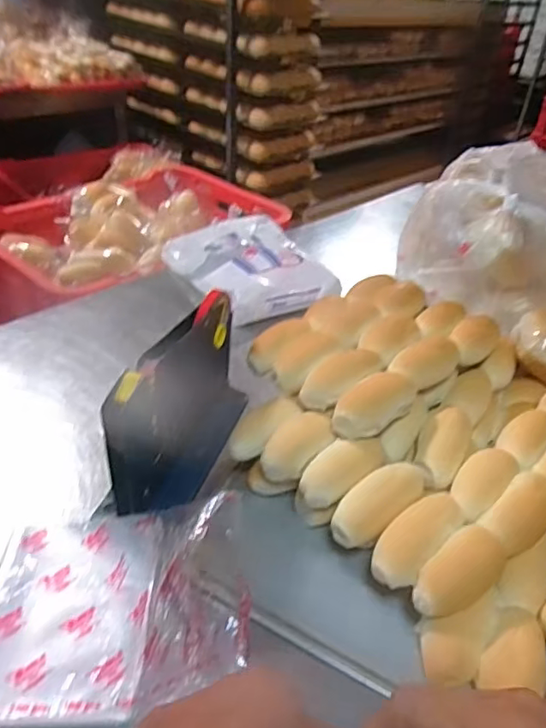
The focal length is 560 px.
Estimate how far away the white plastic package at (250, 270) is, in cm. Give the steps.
Edges: (162, 251), (340, 291)
Real size ~ 28.3 cm
Apparent size = sqrt((340 - 162)**2 + (291 - 251)**2) = 182 px
Depth = focal length * real size / apparent size = 560 * 28.3 / 182 = 87.1 cm
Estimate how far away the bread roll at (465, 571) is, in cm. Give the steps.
Edges: (496, 535), (419, 613)
Real size ~ 8.8 cm
Apparent size = sqrt((496 - 419)**2 + (613 - 535)**2) = 110 px
Depth = focal length * real size / apparent size = 560 * 8.8 / 110 = 44.8 cm
